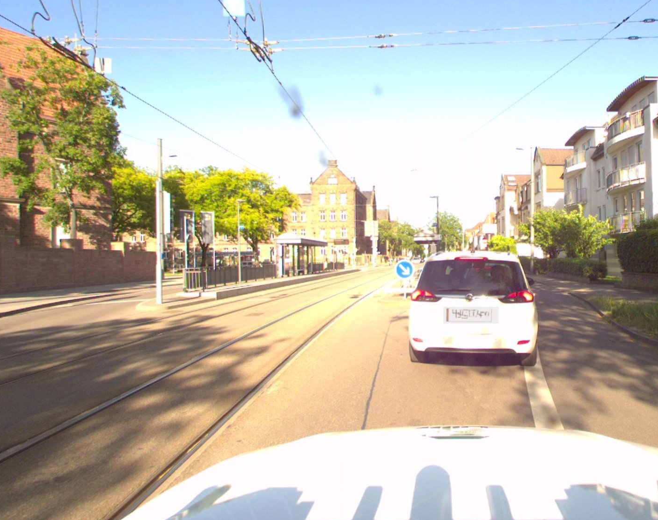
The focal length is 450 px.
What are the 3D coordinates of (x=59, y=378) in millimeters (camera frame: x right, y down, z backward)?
(-3455, 1577, -7301)

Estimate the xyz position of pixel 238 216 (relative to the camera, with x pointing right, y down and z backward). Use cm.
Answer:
(-933, -494, -5558)

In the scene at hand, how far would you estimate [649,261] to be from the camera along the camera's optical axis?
14.1 metres

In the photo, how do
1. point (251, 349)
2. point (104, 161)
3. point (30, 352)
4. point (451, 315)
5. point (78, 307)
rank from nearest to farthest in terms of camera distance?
point (451, 315) < point (251, 349) < point (30, 352) < point (78, 307) < point (104, 161)

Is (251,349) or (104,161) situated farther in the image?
(104,161)

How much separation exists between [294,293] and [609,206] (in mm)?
21326

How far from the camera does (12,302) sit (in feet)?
66.2

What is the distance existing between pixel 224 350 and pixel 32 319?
30.1 ft

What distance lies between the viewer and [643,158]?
21.8m

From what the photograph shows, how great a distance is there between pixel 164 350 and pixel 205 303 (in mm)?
9447

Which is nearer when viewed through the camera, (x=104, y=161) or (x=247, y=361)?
(x=247, y=361)

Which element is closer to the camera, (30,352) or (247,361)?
(247,361)

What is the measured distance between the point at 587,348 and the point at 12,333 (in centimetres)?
1226

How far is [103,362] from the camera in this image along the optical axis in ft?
26.7

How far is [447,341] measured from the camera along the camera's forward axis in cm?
570

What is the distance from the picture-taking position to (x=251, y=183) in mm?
61135

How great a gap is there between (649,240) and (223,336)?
14.2 metres

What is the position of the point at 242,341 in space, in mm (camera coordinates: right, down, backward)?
(-1490, 1535, -9387)

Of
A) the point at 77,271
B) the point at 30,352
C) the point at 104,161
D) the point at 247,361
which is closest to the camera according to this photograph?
the point at 247,361

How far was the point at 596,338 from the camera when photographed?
7543 millimetres

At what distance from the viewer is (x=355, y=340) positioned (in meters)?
8.63

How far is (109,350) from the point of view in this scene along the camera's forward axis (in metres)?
9.65

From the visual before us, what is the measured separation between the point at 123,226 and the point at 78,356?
61745 mm
